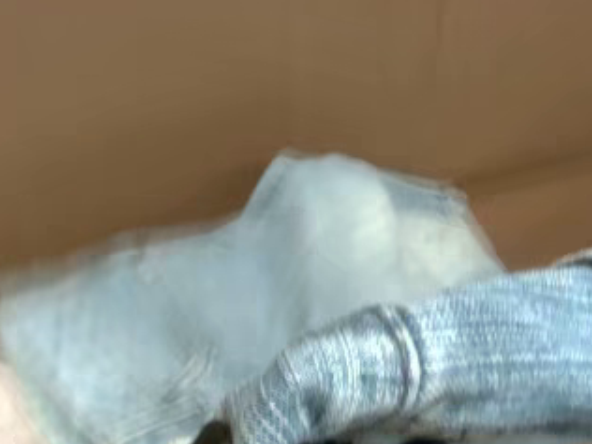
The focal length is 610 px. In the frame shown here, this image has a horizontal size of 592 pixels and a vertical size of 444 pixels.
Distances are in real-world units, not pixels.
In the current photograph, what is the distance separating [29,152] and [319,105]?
0.278 metres

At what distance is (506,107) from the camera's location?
693 millimetres

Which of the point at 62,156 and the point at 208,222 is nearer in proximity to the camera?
the point at 62,156

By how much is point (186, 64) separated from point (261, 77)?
0.072 m

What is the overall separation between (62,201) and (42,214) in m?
0.027

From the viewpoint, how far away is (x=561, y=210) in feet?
2.569

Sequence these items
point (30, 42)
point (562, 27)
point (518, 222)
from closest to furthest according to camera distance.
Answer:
point (30, 42), point (562, 27), point (518, 222)

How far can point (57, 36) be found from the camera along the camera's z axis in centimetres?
46.4

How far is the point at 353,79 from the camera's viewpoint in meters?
0.591

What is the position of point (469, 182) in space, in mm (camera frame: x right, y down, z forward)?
(216, -49, 781)

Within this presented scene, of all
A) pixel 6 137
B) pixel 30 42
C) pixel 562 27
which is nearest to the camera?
pixel 30 42

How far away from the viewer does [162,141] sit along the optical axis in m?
0.577

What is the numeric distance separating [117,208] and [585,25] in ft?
1.685

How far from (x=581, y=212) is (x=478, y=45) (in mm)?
296

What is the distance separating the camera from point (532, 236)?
75.7 centimetres

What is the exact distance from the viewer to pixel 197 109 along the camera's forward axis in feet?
1.838

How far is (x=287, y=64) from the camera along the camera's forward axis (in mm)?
554

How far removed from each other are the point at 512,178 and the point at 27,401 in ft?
2.054

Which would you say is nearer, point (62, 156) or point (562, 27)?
point (62, 156)

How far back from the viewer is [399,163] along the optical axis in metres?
0.710

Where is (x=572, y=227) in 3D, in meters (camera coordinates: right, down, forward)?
(0.337, 0.007, 0.766)

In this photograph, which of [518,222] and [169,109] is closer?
[169,109]

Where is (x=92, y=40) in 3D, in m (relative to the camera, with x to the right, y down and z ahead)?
(-0.162, -0.144, 0.476)
